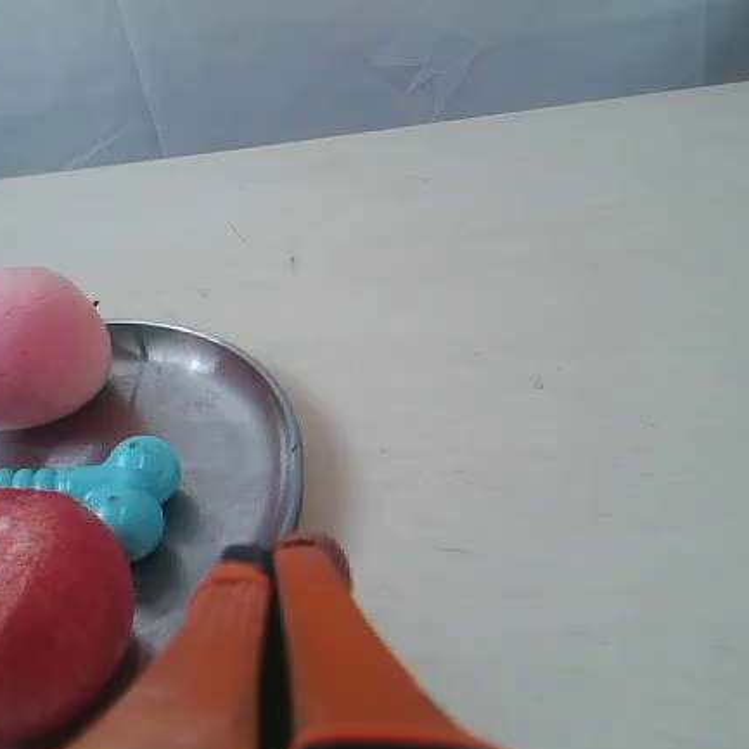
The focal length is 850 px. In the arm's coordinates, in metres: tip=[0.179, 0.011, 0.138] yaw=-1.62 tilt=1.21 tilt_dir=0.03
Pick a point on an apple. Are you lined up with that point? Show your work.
Apple: pixel (6, 609)
Where the gripper would land if it went straight down: below the image
Offset right in the image ≈ -0.094 m
Offset up in the image ≈ 0.070 m
Image right, in the arm's axes = (cos(yaw), sin(yaw)) = (cos(-1.62), sin(-1.62)) = (-0.049, -0.999)
Image up, in the arm's axes = (-sin(yaw), cos(yaw)) = (0.999, -0.049)
Move = offset right * image right + offset up * image up = -0.094 * (-0.049, -0.999) + 0.070 * (0.999, -0.049) = (0.075, 0.090) m
New position = tip + move = (0.179, 0.011) + (0.075, 0.090) = (0.254, 0.101) m
Length of the move = sqrt(0.075^2 + 0.090^2) = 0.117 m
Lined up (within 0.02 m)? 0.117 >= 0.02, so no
